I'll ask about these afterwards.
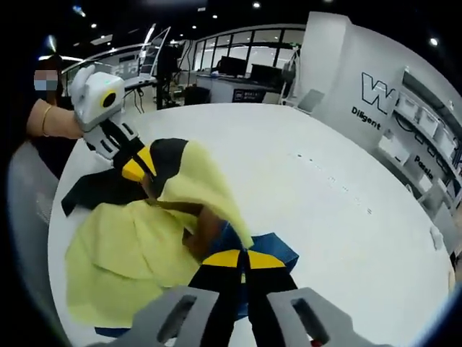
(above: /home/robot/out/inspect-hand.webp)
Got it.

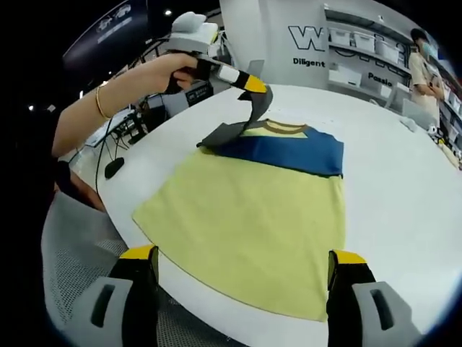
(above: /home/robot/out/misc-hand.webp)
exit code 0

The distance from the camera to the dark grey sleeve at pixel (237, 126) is 44.1 centimetres.
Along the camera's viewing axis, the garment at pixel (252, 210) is 23.2 centimetres out.
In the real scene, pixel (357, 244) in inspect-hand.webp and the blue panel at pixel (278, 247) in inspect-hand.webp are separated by 16.9 centimetres, point to point.
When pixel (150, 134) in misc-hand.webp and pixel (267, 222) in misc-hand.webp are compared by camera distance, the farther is pixel (150, 134) in misc-hand.webp.
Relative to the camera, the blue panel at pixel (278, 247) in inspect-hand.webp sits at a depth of 14.9 centimetres.
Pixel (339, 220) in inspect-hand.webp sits 22.4 centimetres from the camera.
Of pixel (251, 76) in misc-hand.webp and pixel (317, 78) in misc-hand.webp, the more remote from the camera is pixel (317, 78) in misc-hand.webp.
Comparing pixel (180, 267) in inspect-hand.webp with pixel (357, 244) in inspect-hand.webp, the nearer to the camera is pixel (180, 267) in inspect-hand.webp.
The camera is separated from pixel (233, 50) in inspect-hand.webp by 333.2 centimetres.
